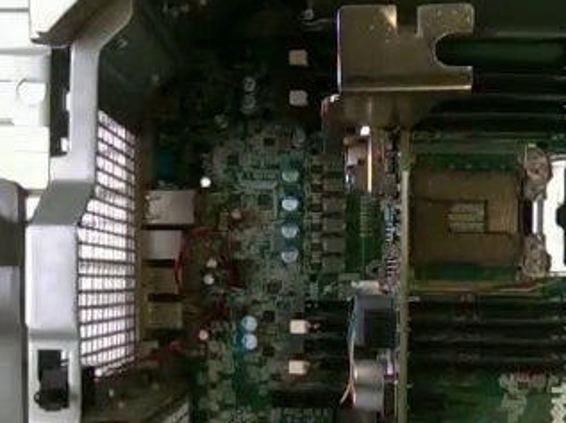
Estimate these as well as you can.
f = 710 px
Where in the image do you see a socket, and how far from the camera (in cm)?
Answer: (466,215), 36 cm
